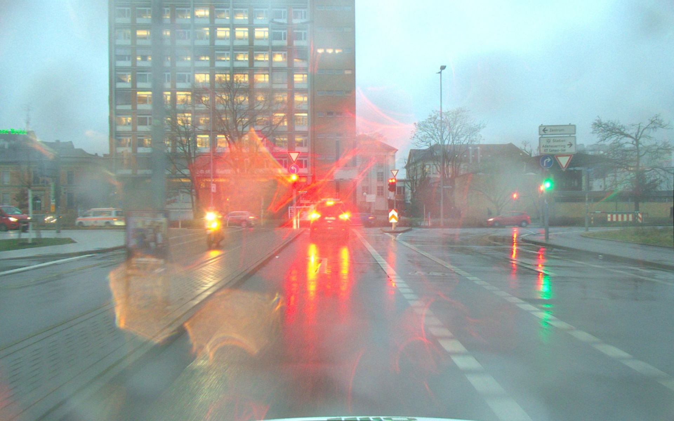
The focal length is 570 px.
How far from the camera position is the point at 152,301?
7987 millimetres

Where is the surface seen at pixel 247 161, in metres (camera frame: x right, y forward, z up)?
(-5.79, 34.50, 2.65)

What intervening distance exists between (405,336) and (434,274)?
3946 mm

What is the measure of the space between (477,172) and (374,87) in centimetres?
1185

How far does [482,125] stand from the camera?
27671 mm

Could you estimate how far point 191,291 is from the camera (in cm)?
918

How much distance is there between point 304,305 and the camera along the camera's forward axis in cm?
3483

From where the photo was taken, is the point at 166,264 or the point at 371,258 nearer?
the point at 166,264

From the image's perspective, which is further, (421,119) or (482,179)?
(421,119)

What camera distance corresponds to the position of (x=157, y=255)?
778cm

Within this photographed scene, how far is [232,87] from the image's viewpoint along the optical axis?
111ft

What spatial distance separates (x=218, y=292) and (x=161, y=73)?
10.9 ft

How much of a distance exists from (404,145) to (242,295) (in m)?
26.1

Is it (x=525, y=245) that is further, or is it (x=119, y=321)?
(x=525, y=245)

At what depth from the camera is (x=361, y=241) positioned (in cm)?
3469

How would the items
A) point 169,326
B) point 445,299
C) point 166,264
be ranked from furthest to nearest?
point 445,299 > point 166,264 > point 169,326

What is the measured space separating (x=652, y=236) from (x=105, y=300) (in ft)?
70.7

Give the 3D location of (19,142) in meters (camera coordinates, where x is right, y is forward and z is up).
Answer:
(-14.14, 24.80, 2.70)

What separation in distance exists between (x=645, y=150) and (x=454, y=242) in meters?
12.0

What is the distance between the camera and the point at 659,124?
996 inches

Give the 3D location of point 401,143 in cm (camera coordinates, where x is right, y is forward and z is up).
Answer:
(359, 3458, 370)

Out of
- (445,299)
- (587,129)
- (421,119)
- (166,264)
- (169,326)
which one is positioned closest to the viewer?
(169,326)

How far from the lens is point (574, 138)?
26.8m
